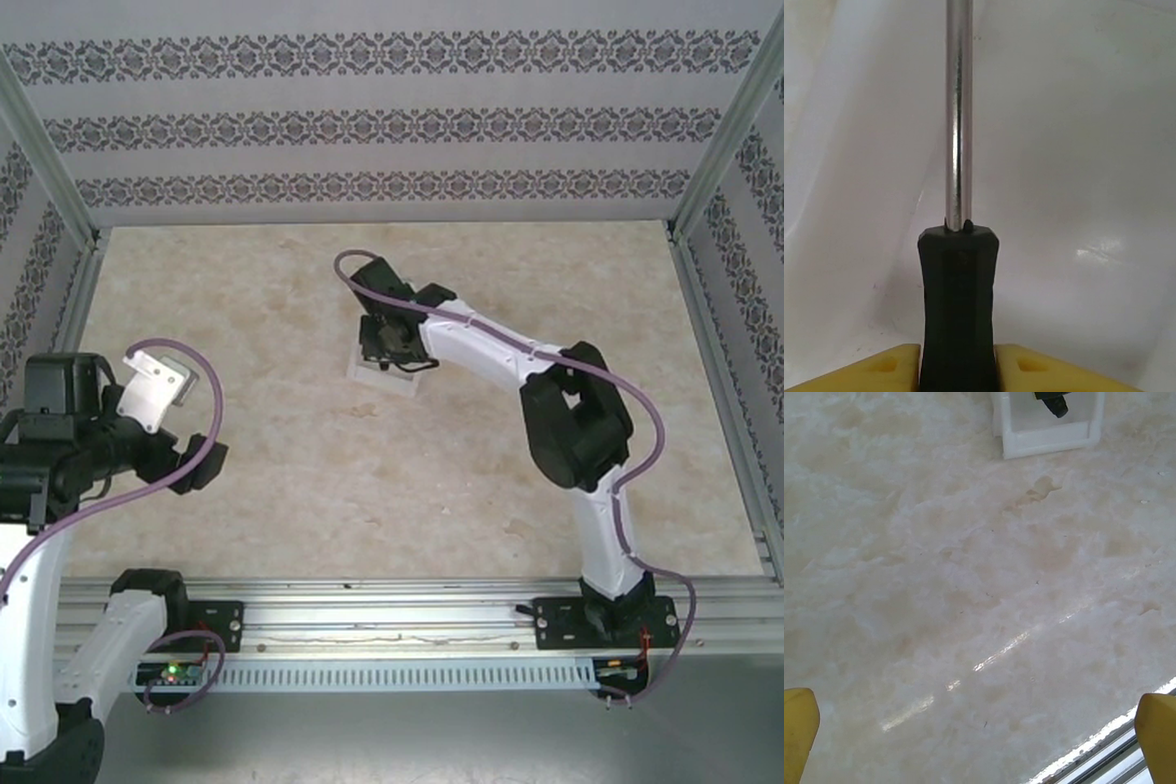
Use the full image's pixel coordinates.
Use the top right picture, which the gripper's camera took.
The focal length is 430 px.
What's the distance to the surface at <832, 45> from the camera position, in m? 0.088
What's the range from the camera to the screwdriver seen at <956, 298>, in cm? 7.9
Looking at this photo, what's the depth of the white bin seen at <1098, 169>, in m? 0.155
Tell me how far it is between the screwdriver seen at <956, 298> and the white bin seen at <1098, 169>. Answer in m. 0.093
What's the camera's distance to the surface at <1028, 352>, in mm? 84
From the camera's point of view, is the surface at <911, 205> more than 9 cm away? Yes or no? yes
